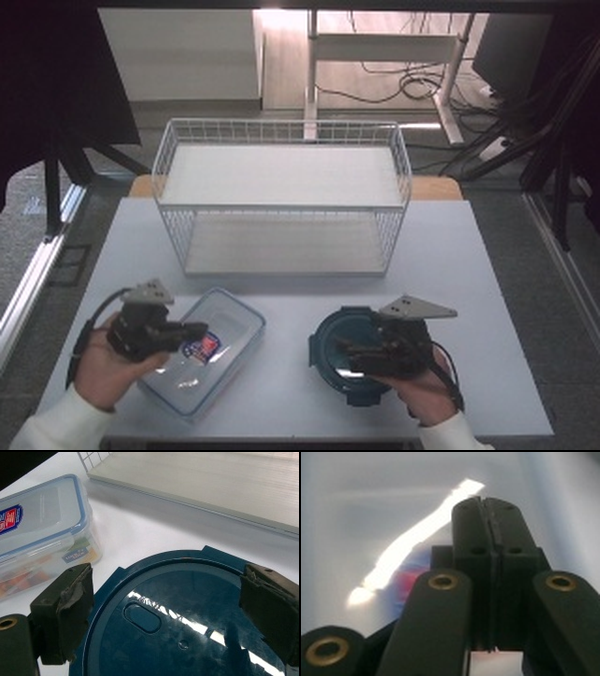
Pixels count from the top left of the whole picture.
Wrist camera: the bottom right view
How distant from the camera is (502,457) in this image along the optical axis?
0.846ft

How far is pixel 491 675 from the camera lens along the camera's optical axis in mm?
203

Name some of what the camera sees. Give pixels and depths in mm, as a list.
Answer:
- container [357, 504]: 220 mm

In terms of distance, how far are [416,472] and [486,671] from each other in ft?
0.44

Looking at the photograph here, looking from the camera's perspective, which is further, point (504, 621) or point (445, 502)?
point (445, 502)

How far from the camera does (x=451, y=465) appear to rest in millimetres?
245

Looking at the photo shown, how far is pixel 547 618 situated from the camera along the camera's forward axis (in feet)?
0.23

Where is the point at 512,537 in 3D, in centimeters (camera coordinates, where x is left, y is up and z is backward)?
(-1.6, 0.7, -9.3)

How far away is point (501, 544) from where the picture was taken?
9.0 centimetres

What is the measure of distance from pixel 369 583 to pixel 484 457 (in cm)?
12.4

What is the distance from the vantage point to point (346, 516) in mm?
216

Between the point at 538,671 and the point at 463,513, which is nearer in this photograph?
the point at 538,671

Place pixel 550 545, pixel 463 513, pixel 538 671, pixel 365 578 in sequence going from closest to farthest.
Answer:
pixel 538 671 → pixel 463 513 → pixel 365 578 → pixel 550 545

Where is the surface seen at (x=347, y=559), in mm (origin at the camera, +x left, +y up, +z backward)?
(60, 3, -208)

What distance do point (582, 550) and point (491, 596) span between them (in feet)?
0.59

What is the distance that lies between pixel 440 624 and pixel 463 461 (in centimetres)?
20.1

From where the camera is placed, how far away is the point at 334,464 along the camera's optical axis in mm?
226

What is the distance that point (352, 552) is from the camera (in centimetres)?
21.0
